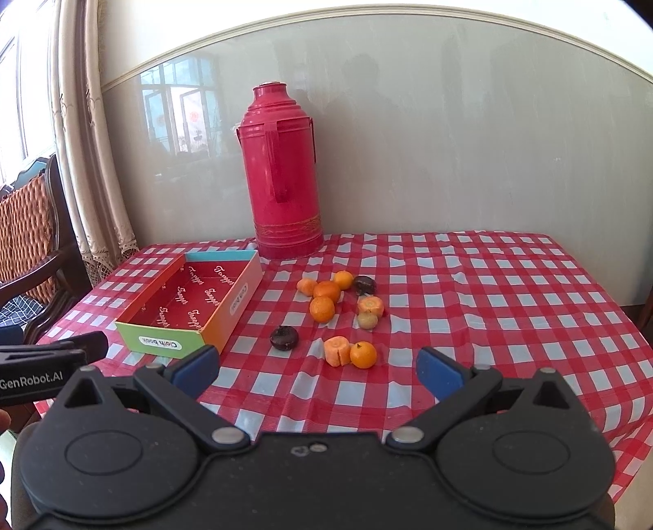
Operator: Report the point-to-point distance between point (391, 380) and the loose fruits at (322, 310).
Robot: 14.0 cm
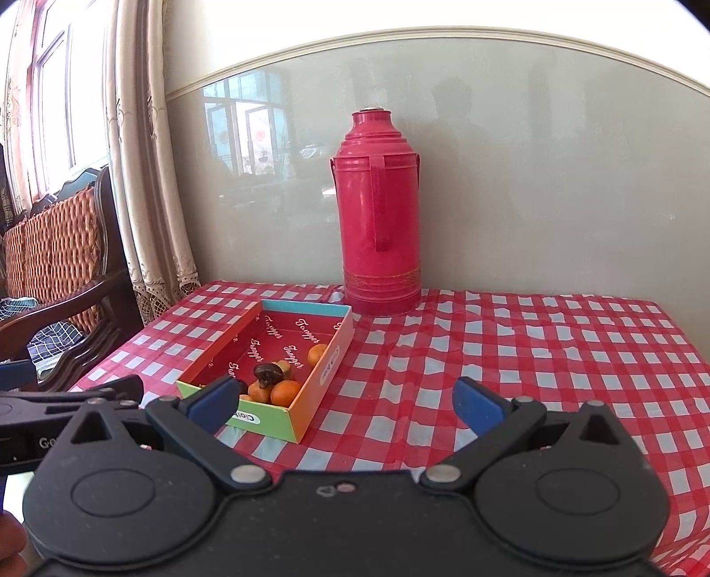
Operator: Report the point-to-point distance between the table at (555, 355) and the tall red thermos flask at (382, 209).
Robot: 35.4 cm
